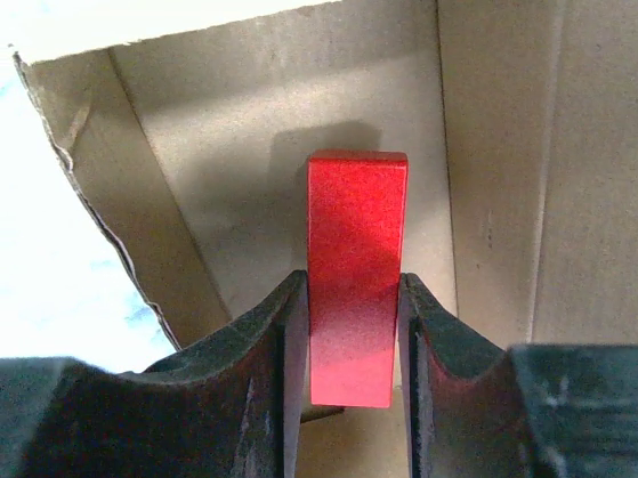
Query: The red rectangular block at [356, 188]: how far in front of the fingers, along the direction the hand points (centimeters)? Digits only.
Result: 0.5
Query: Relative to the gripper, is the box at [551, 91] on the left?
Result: No.
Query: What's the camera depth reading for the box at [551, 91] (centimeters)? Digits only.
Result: 9.8
